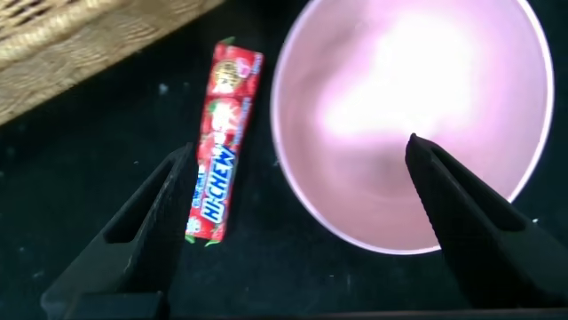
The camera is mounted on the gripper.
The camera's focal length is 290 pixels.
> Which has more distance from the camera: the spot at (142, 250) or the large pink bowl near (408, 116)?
the large pink bowl near (408, 116)
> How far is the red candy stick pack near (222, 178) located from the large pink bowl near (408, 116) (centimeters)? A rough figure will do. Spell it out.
thirteen centimetres
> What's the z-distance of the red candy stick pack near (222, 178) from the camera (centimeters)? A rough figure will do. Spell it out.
eighteen centimetres
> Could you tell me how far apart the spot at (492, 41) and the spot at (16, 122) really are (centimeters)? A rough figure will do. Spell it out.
twenty-eight centimetres
